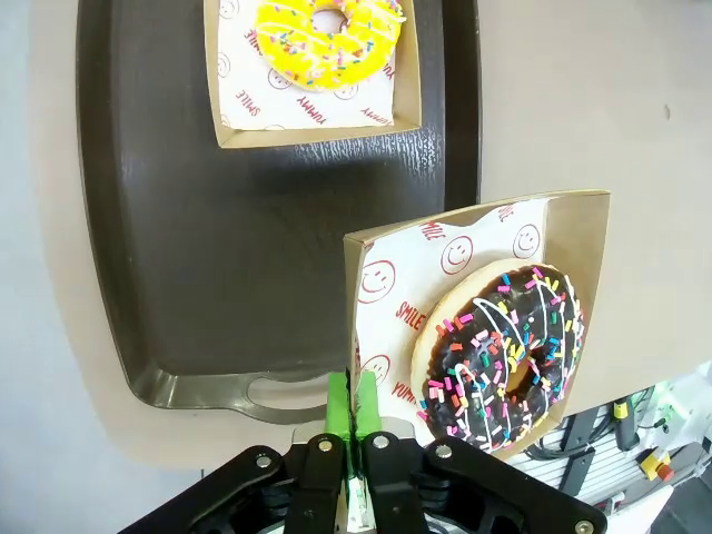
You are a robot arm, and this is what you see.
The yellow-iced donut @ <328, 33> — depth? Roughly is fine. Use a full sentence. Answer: Along the camera's viewing axis, the yellow-iced donut @ <328, 33> is 220 mm out.
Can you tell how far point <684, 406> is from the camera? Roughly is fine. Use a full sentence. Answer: The camera depth at point <684, 406> is 615 mm.
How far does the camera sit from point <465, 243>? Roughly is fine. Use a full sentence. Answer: From the viewpoint of this photo, point <465, 243> is 157 mm away.
